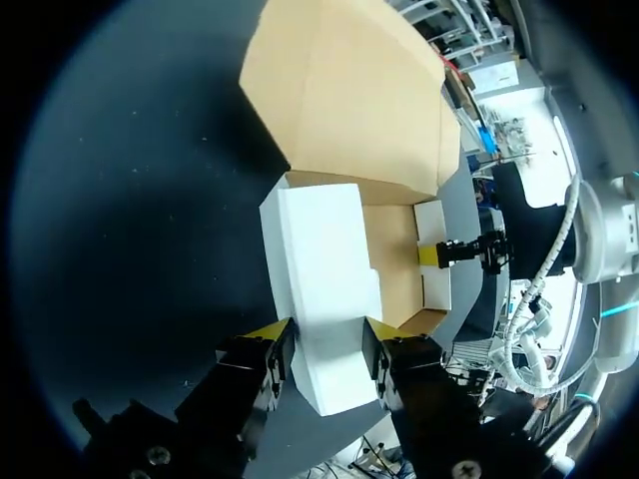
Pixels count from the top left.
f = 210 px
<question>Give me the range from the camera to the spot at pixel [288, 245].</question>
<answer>10.0 centimeters</answer>
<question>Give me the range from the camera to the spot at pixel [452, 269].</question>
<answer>34.2 centimeters</answer>
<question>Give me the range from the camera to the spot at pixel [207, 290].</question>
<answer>10.8 centimeters</answer>
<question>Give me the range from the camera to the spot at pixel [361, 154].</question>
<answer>12.2 centimeters</answer>
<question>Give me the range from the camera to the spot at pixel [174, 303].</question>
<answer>9.4 centimeters</answer>
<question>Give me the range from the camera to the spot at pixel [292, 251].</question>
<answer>10.0 centimeters</answer>
